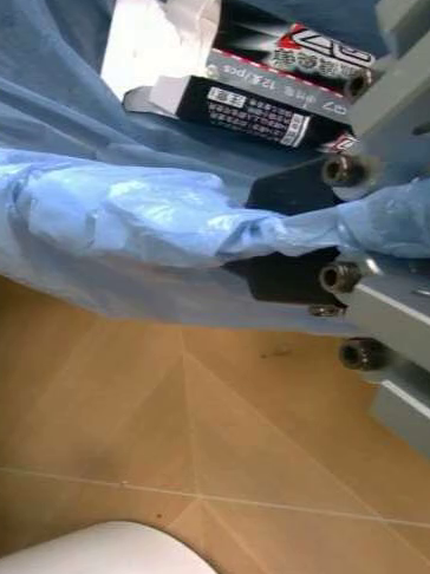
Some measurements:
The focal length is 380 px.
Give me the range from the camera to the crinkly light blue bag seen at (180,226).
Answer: That's 0.098 metres.
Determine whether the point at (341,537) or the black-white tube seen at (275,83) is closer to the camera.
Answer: The black-white tube seen at (275,83) sits closer.
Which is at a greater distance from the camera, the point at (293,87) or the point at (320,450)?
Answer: My answer is the point at (320,450).
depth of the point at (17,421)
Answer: Roughly 0.748 metres from the viewpoint.
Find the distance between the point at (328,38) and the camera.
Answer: Roughly 0.195 metres.
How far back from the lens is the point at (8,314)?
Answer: About 0.793 metres from the camera.
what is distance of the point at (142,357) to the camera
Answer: That's 0.616 metres.
